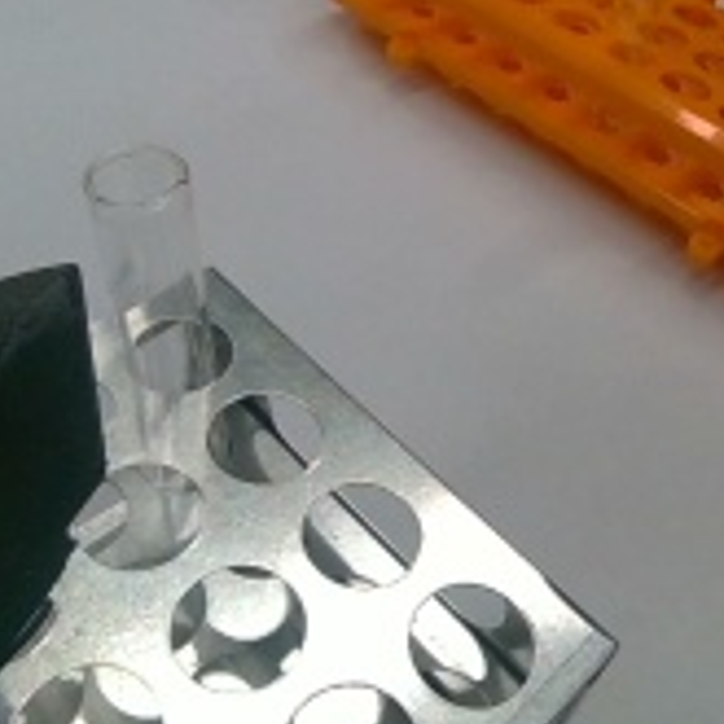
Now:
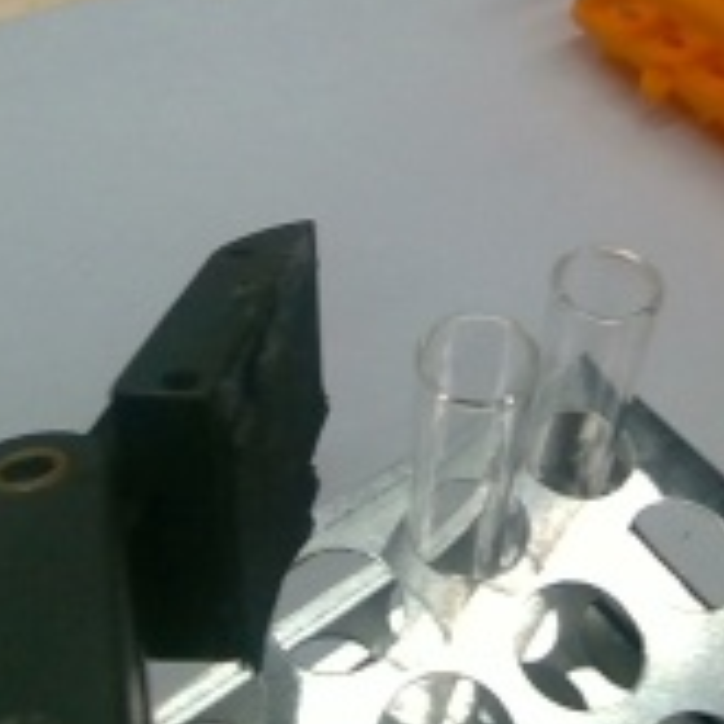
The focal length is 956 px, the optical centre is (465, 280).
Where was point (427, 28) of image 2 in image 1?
[189, 5]
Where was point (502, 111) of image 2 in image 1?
[255, 82]
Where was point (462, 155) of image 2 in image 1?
[209, 123]
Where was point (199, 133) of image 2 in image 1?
out of view
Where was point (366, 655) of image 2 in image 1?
out of view
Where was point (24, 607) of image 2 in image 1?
on the gripper
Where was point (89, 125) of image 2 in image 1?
out of view
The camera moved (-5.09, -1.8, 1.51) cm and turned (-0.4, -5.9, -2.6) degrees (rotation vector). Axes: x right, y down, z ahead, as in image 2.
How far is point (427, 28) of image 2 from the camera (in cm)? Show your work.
Match in image 1: (189, 5)
Lens distortion: small
Corrected for the turn = (189, 5) rotated by (0.4, 5.9, 2.6) degrees = (305, -6)
Shift in x = 305 - 427 = -122 px
Pixels from centre = 305 - 465 = -160 px
Depth = (focal length * move right - pixels from centre * move ahead) / shift = (956 * (-5.09) - (-160) * 1.51) / (-122) = (-4866.04 - (-241.6)) / (-122) = -4624.44 / (-122) = 37.9 cm
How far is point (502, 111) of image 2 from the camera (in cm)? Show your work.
Match in image 1: (255, 82)
Lens distortion: small
Corrected for the turn = (255, 82) rotated by (0.4, 5.9, 2.6) degrees = (365, 71)
Shift in x = 365 - 502 = -137 px
Pixels from centre = 365 - 465 = -100 px
Depth = (focal length * move right - pixels from centre * move ahead) / shift = (956 * (-5.09) - (-100) * 1.51) / (-137) = (-4866.04 - (-151)) / (-137) = -4715.04 / (-137) = 34.4 cm
